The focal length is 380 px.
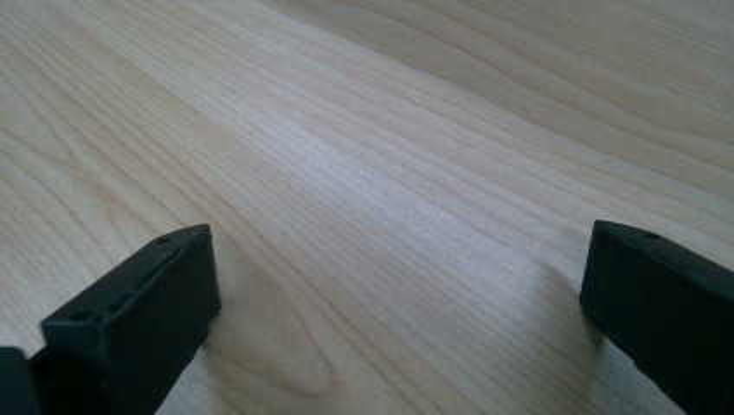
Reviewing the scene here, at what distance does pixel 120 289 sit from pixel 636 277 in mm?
87

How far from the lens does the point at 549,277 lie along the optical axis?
99mm

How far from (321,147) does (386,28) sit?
0.197 ft

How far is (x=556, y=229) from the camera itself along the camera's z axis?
106mm

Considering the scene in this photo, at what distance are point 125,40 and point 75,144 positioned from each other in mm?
47

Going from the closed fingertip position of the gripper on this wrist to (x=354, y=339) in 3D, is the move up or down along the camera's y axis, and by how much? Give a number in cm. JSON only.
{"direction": "down", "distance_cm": 2.6}

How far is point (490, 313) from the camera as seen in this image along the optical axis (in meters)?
0.095

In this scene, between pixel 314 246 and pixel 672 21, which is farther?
pixel 672 21

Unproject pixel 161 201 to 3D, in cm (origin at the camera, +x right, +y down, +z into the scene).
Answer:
(-5.9, -0.2, 10.9)

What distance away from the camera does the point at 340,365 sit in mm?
89

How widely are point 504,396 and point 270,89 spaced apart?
11.4 cm

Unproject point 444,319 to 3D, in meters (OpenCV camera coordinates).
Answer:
(0.019, 0.028, 0.094)

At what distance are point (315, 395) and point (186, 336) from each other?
3.5cm

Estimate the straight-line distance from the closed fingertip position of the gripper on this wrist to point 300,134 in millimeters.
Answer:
43

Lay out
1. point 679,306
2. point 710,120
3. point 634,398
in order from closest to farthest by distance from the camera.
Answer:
point 679,306
point 634,398
point 710,120

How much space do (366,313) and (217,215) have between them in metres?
0.050

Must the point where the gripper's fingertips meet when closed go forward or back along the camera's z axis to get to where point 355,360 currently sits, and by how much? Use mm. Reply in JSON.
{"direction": "back", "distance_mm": 22}

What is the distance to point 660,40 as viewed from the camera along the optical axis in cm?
14.1

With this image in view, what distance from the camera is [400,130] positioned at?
121 mm

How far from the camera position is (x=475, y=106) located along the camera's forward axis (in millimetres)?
126

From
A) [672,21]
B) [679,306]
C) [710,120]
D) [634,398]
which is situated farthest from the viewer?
[672,21]

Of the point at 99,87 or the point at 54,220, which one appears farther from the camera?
the point at 99,87

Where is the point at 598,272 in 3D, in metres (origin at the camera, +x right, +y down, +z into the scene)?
(0.048, 0.014, 0.078)

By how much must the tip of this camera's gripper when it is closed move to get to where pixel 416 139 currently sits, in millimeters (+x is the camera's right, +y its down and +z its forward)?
(7, -28, 7)

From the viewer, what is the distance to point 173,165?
4.50 inches

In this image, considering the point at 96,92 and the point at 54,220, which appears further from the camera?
the point at 96,92

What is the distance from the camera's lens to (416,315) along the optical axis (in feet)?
0.311
